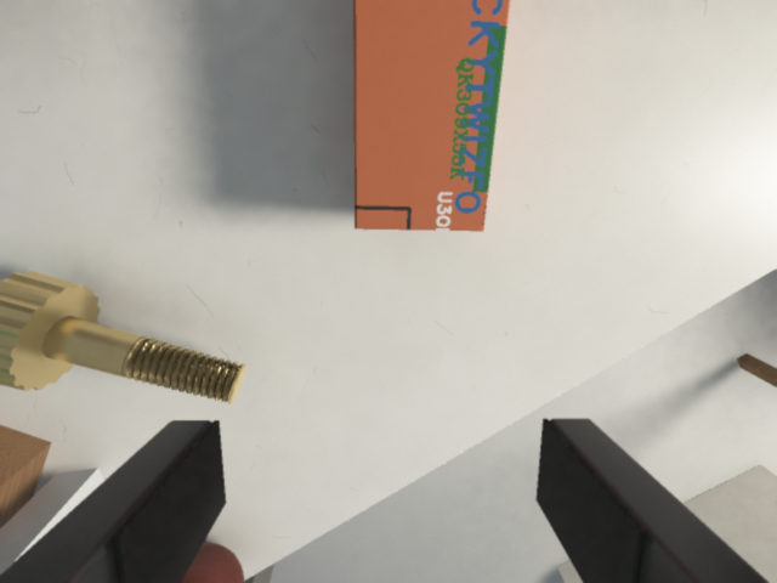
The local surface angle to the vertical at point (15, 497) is 0 degrees.
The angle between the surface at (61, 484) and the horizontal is 90 degrees.
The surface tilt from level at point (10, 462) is 90 degrees.
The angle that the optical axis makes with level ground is 70 degrees.
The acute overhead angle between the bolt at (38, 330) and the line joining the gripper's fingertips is 20 degrees.
